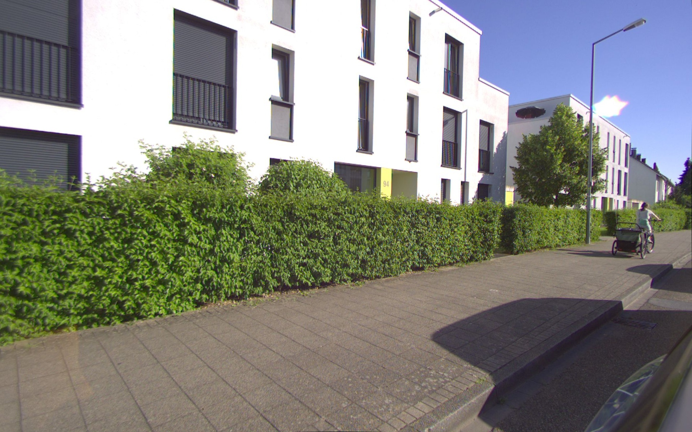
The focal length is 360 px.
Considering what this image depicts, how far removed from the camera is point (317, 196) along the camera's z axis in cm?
589

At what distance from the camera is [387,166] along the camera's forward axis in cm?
1224

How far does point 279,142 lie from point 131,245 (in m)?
5.82

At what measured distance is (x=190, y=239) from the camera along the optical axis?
176 inches

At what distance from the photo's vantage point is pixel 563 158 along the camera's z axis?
15.8 meters

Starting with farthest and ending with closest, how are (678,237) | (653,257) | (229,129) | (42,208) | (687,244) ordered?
(678,237) > (687,244) > (653,257) > (229,129) > (42,208)

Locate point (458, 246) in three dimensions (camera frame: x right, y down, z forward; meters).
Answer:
(2.82, 0.79, 8.58)

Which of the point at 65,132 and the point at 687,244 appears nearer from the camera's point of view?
the point at 65,132

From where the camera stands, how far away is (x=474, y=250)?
30.4ft

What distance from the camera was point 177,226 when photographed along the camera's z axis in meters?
4.42

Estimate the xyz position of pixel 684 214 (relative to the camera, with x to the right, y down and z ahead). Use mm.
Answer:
(26418, 175, 27565)

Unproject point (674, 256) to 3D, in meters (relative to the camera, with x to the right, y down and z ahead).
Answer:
(10.75, 1.37, 11.53)

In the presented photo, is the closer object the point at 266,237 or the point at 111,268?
the point at 111,268

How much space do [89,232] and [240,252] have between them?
1.76 m

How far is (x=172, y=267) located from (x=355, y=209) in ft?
9.91

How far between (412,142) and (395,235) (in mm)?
7040

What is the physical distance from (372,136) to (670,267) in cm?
878

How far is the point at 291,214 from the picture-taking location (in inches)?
216

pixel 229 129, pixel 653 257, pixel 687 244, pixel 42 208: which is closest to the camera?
pixel 42 208

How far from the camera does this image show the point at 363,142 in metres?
12.1

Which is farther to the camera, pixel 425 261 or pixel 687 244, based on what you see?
pixel 687 244

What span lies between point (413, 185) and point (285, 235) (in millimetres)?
9098

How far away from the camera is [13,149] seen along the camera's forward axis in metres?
6.15
